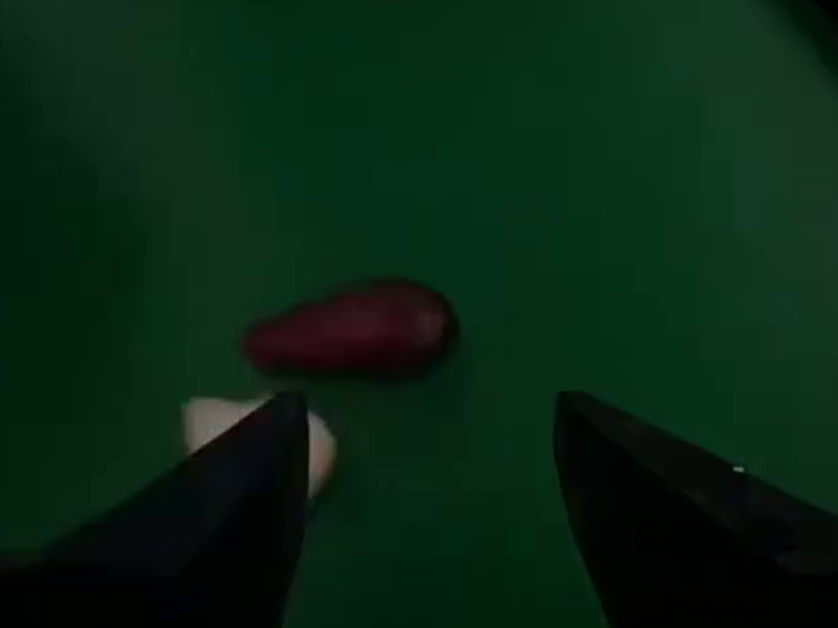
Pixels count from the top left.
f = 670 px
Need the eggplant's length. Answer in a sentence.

The real-world length of the eggplant comes to approximately 5.9 cm.

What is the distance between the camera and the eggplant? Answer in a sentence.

The eggplant has a depth from the camera of 17.4 cm.

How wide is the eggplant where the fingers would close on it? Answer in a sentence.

The eggplant has a width of 2.6 cm.

